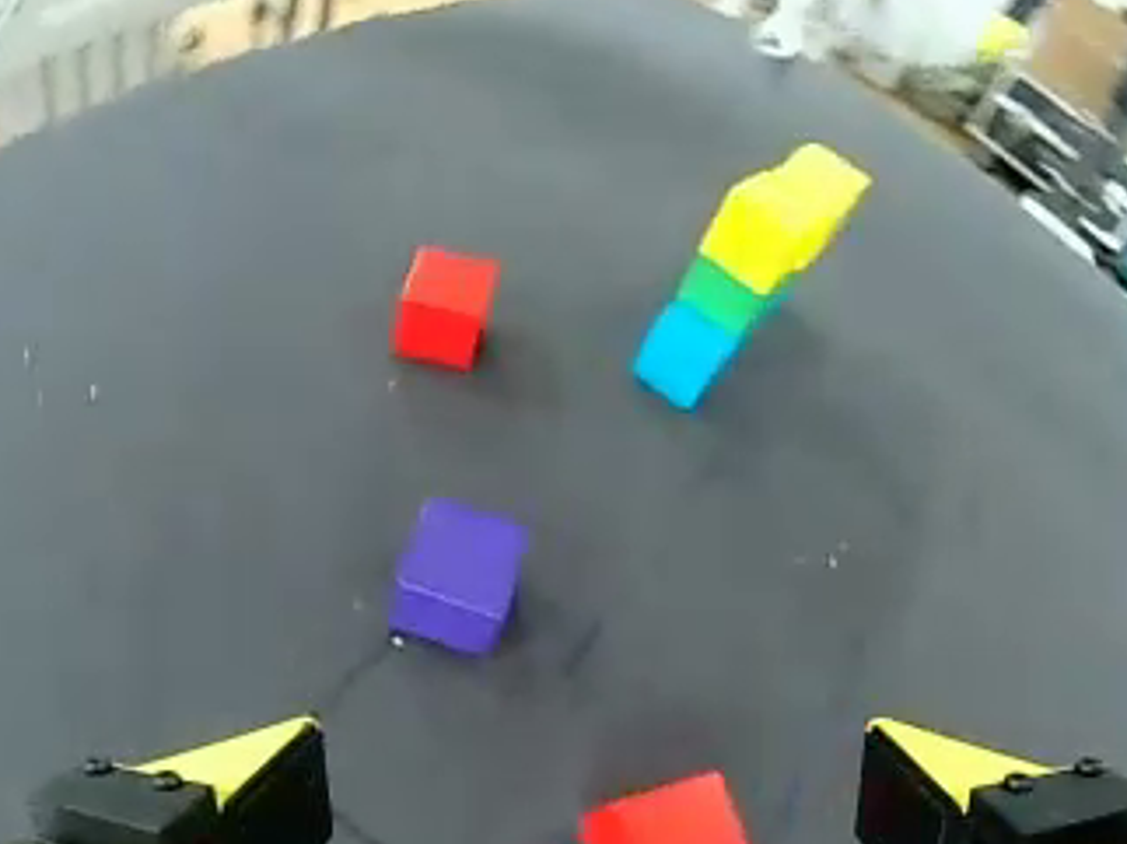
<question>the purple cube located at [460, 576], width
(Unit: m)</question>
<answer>My estimate is 0.031 m.</answer>
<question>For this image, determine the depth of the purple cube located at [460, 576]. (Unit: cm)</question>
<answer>Looks like 19.0 cm.</answer>
